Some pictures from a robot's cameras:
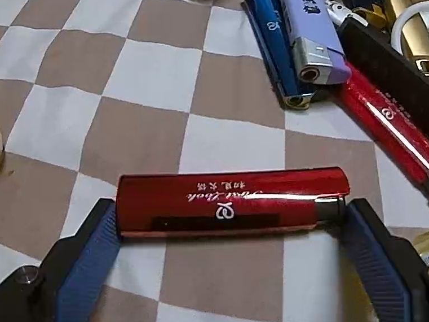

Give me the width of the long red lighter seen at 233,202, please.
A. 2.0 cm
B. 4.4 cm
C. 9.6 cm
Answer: A.
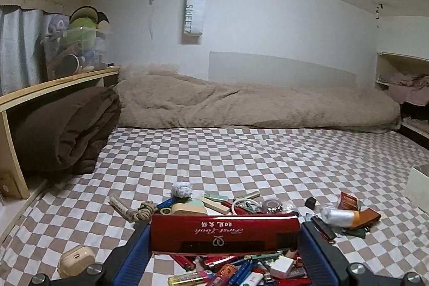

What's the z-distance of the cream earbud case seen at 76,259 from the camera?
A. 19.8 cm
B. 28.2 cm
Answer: B.
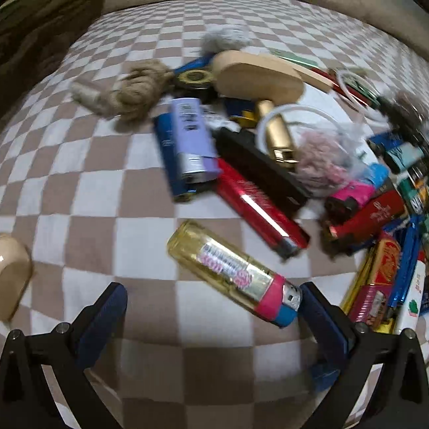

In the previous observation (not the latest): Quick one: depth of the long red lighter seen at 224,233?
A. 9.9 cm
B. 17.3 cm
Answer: A.
